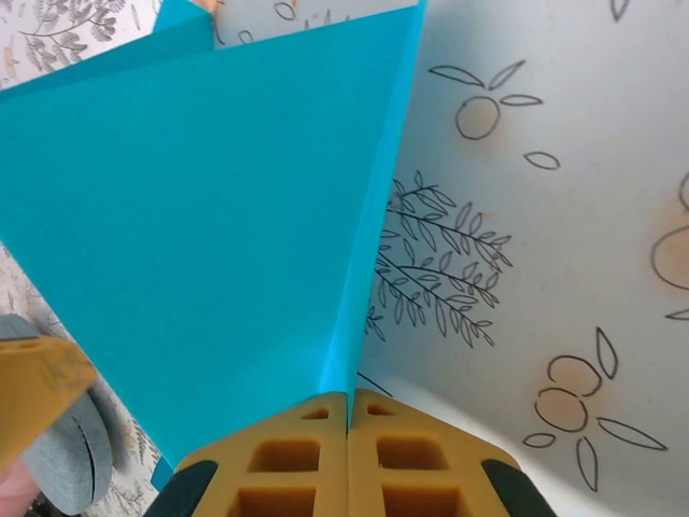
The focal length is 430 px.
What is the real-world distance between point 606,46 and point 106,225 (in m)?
0.10

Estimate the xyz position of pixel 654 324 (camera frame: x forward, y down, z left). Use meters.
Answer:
(0.070, 0.011, -0.051)

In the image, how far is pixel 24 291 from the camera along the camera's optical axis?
313mm

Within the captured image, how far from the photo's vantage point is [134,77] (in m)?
0.08

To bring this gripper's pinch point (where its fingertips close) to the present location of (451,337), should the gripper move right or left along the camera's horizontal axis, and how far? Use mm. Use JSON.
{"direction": "right", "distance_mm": 23}

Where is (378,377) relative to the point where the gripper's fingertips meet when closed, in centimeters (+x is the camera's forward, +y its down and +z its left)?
(1.7, -0.3, -0.8)

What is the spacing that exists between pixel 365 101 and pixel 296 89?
0.046ft

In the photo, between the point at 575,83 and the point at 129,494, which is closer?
the point at 575,83

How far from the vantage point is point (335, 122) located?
0.282 ft

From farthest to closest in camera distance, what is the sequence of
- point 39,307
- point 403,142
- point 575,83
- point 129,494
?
point 39,307
point 129,494
point 403,142
point 575,83

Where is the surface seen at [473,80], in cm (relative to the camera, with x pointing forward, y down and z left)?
(8.0, -3.3, -2.4)

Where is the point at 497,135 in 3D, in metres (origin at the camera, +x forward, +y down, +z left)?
(0.079, -0.023, -0.028)

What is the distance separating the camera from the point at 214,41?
0.400 ft

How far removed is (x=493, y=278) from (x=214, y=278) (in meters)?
0.06

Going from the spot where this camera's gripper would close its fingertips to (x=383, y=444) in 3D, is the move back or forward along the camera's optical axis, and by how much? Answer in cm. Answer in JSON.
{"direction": "back", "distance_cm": 2.2}

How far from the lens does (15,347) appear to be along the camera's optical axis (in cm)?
18.4

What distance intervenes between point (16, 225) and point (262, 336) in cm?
5.8

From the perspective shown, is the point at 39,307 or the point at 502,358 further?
the point at 39,307

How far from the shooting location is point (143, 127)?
86 millimetres

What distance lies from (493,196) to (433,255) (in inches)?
0.73

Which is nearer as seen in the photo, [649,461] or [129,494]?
[649,461]

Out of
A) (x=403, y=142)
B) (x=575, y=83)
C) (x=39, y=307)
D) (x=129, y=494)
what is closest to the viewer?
(x=575, y=83)

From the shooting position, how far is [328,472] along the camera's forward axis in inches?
2.39

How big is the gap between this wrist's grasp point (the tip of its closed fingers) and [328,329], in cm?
2.0

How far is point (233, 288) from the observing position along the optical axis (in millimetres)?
99

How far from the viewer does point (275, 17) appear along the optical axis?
106 millimetres

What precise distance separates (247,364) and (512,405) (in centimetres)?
6.3
